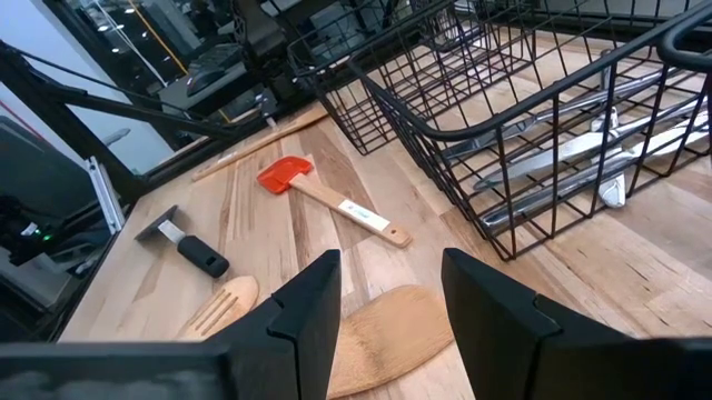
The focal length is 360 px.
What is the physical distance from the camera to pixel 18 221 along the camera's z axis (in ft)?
2.411

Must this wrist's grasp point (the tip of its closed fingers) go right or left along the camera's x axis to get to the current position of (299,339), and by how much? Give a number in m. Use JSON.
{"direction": "left", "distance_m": 0.021}

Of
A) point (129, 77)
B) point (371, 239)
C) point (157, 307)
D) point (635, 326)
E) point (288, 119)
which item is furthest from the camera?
point (129, 77)

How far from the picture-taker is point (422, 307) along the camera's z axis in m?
0.244

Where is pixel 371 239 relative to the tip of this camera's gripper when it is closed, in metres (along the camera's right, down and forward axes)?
(-0.005, 0.015, 0.216)

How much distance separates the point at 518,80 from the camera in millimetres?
426

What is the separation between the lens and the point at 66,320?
46.7 cm

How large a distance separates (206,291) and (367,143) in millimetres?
258

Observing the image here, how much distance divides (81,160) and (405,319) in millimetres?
740

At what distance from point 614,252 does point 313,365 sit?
219 millimetres

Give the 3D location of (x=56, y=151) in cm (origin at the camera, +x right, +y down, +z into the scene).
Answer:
(-217.4, -35.3, 250.4)

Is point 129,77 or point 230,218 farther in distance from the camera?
point 129,77

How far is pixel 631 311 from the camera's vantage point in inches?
7.46

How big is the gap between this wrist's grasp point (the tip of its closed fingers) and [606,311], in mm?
154

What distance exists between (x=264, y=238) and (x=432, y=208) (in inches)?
7.70

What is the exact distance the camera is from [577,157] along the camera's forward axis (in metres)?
0.280

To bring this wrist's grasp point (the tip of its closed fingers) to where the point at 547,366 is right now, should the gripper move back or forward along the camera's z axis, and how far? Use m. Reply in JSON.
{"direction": "back", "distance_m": 0.053}

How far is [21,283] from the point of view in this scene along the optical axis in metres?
2.142

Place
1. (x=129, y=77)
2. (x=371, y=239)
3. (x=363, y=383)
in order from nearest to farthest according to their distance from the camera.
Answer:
(x=363, y=383)
(x=371, y=239)
(x=129, y=77)

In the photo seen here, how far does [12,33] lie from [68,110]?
10.493 ft

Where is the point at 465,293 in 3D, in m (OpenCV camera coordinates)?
(0.024, 0.022, 0.086)

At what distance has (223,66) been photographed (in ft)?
3.601

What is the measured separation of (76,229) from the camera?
0.746 m

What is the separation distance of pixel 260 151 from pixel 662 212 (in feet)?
1.831

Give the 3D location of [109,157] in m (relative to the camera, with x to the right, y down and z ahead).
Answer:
(-0.499, -0.087, 0.696)

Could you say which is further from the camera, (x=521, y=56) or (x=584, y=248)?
(x=521, y=56)

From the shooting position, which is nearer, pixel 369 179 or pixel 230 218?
pixel 369 179
